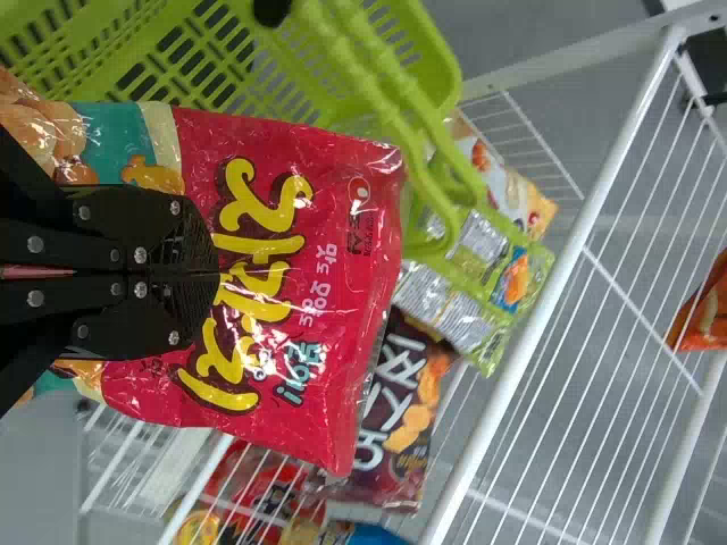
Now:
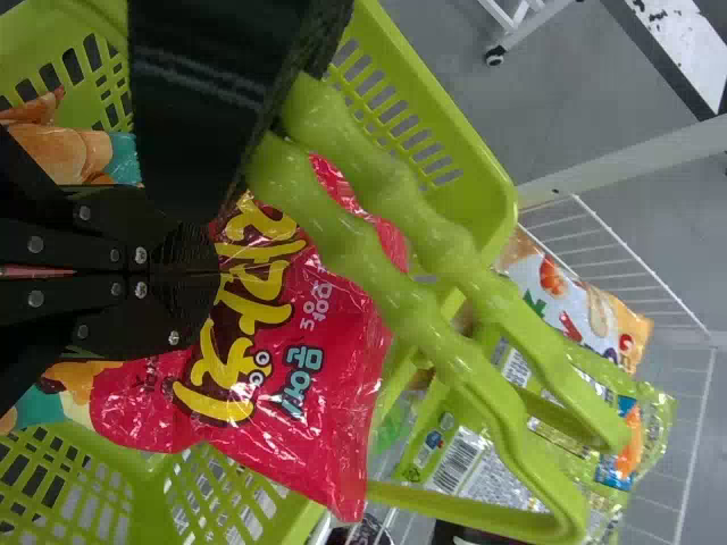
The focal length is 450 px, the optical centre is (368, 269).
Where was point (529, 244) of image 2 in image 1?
[467, 130]
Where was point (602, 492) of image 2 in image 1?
[493, 311]
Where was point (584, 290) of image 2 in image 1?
[505, 171]
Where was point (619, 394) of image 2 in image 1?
[514, 246]
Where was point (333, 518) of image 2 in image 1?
hidden
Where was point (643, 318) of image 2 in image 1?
[550, 202]
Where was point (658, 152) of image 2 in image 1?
[560, 59]
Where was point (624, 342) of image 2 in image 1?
[532, 218]
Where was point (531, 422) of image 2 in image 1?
[448, 255]
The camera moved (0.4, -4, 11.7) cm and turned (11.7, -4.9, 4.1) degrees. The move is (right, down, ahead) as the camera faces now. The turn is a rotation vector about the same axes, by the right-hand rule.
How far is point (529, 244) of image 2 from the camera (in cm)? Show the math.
Match in image 1: (467, 130)
Lens distortion: small
Without the rotation = (467, 130) rotated by (-11.7, 4.9, -4.1) degrees = (496, 216)
Disparity in x = 496 - 529 = -33 px
Pixels from centre = 496 - 368 = 128 px
Depth = (focal length · move right - pixels from centre · move ahead) / disparity = (450 · 0.4 - 128 · 11.7) / (-33) = (180 - 1497.6) / (-33) = -1317.6 / (-33) = 39.9 cm
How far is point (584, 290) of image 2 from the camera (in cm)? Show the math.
Match in image 1: (505, 171)
Lens distortion: small
Without the rotation = (505, 171) rotated by (-11.7, 4.9, -4.1) degrees = (540, 252)
Disparity in x = 540 - 584 = -44 px
Pixels from centre = 540 - 368 = 172 px
Depth = (focal length · move right - pixels from centre · move ahead) / disparity = (450 · 0.4 - 172 · 11.7) / (-44) = (180 - 2012.4) / (-44) = -1832.4 / (-44) = 41.6 cm
